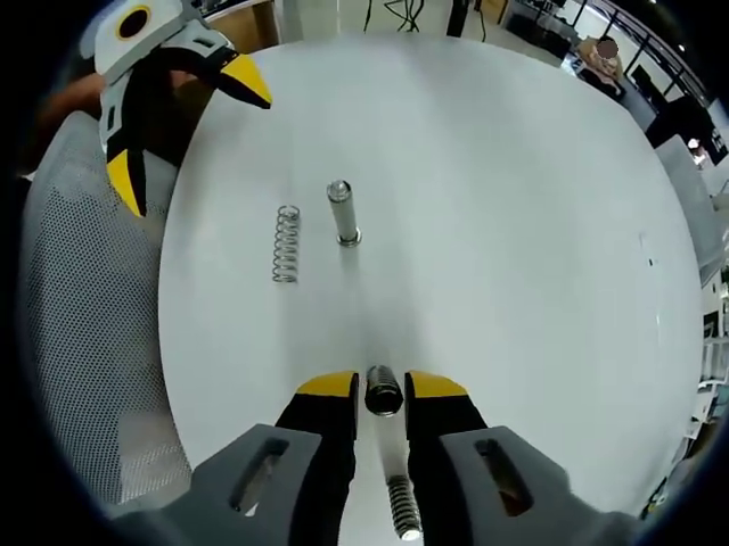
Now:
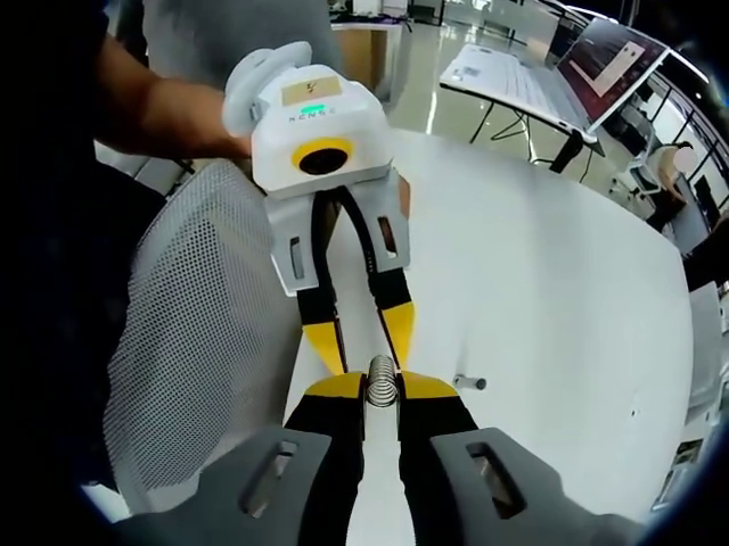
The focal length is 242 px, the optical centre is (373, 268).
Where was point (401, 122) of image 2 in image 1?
hidden
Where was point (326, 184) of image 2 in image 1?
moved
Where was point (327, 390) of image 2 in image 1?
on the gripper
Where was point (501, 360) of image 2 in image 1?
[409, 188]
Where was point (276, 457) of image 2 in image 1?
on the gripper
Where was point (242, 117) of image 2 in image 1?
moved
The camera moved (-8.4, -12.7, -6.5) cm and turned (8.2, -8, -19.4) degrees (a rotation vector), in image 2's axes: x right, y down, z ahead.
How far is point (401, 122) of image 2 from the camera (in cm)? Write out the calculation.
In image 1: hidden, so can't triangulate
Depth by eye: about 165.6 cm
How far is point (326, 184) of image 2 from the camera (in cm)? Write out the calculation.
In image 1: it moved, so can't triangulate
Depth by eye: about 12.8 cm
